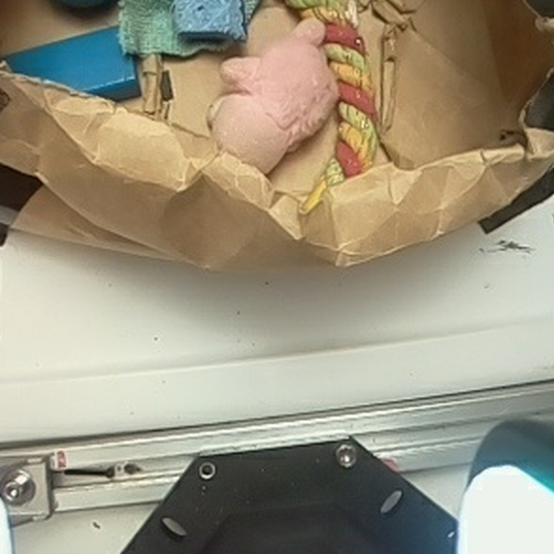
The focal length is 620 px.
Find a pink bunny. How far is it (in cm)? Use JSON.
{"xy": [281, 93], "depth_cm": 26.0}
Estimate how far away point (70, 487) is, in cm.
27.5
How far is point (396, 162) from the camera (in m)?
0.28
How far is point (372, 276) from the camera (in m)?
0.28
